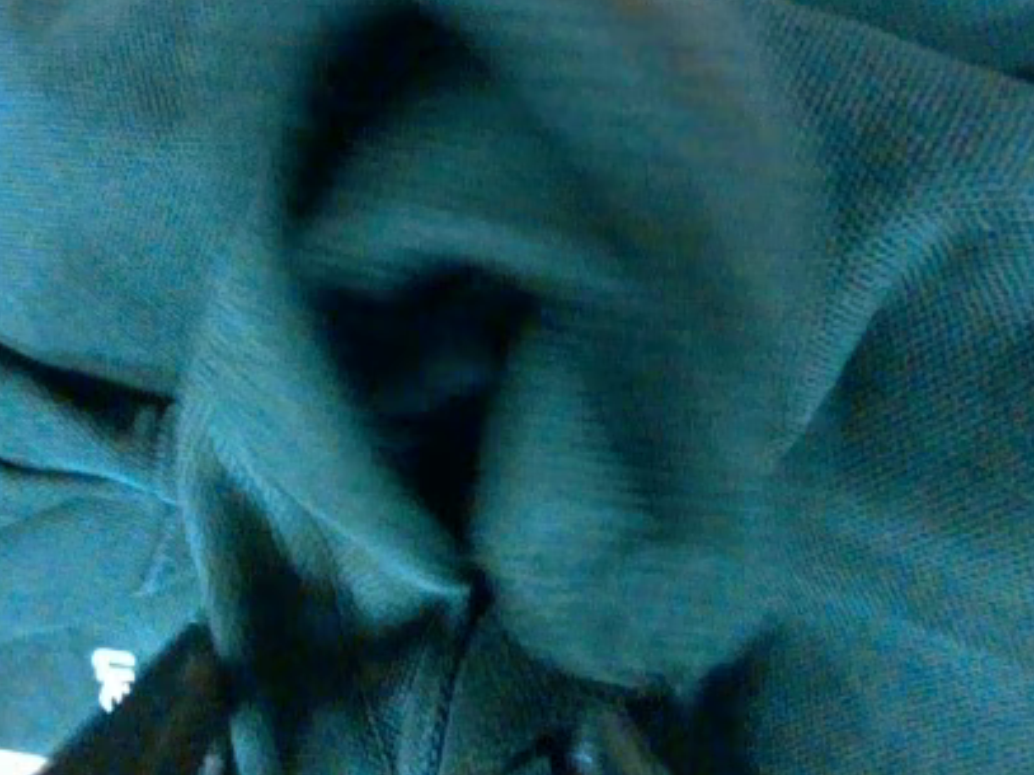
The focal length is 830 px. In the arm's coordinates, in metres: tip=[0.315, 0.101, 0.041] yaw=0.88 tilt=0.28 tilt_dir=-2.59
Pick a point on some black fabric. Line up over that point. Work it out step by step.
Black fabric: pixel (529, 306)
Going straight down, the gripper lands at: (409, 640)
Error right in the picture: about 0.011 m
Error up in the picture: about 0.037 m
Picture right, in the arm's axes = (cos(yaw), sin(yaw)) = (cos(0.88), sin(0.88)) = (0.637, 0.771)
Picture up, in the arm's axes = (-sin(yaw), cos(yaw)) = (-0.771, 0.637)
Move = error right * picture right + error up * picture up = 0.011 * (0.637, 0.771) + 0.037 * (-0.771, 0.637) = (-0.022, 0.032) m
Goal = tip + move = (0.315, 0.101) + (-0.022, 0.032) = (0.293, 0.133) m
Length of the move = sqrt((-0.022)^2 + 0.032^2) = 0.039 m
Lined up already (within 0.02 m)? 0.039 >= 0.02, so no
